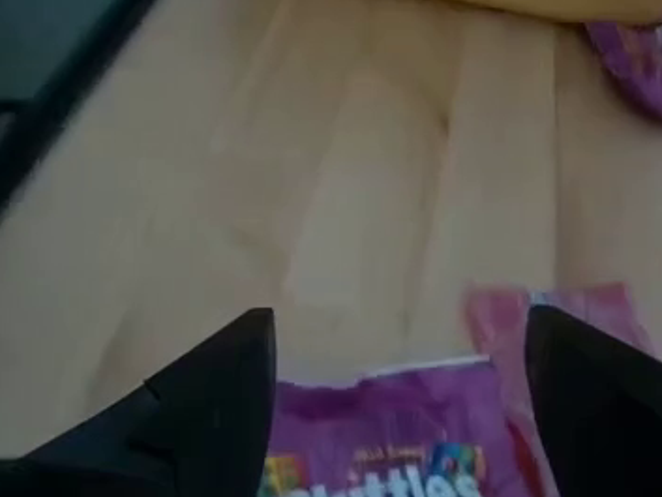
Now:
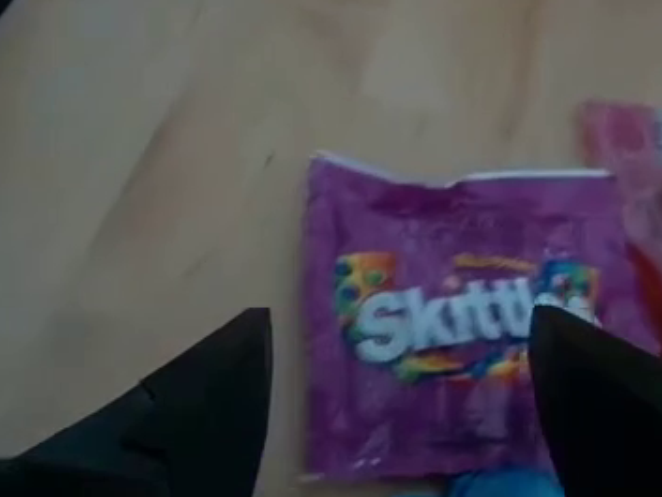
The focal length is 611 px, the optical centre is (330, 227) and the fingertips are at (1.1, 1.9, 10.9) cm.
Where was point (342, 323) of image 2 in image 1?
out of view
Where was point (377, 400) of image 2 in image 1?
out of view
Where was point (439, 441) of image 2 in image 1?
out of view
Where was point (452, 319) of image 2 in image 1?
out of view
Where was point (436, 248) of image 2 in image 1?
[340, 445]
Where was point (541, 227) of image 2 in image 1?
[430, 415]
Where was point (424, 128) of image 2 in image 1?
[334, 327]
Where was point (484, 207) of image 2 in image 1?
[383, 400]
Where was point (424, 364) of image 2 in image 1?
out of view
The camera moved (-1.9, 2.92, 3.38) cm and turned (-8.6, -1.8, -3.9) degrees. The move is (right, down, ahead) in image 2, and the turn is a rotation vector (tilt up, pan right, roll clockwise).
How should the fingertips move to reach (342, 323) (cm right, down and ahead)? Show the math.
In image 1: out of view, so can't triangulate
Depth by eye ~ 13.0 cm
Right of the camera = (x - centre x) * depth / focal length = (342 - 330) * 13.0 / 611 = 0.3 cm
Down from the camera = (y - centre y) * depth / focal length = (323 - 227) * 13.0 / 611 = 2.0 cm
Offset = (right, down, depth) - fingertips = (0.3, 2.0, 13.0) - (1.1, 1.9, 10.9) = (-0.8, 0.1, 2.1) cm
Would closing now pinch that exact spot? no
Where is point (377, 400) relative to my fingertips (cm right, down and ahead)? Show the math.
In image 1: out of view, so can't triangulate
Depth by eye ~ 12.4 cm
Right of the camera = (x - centre x) * depth / focal length = (377 - 330) * 12.4 / 611 = 1.0 cm
Down from the camera = (y - centre y) * depth / focal length = (400 - 227) * 12.4 / 611 = 3.5 cm
Offset = (right, down, depth) - fingertips = (1.0, 3.5, 12.4) - (1.1, 1.9, 10.9) = (-0.1, 1.6, 1.5) cm
Would closing now pinch that exact spot? no
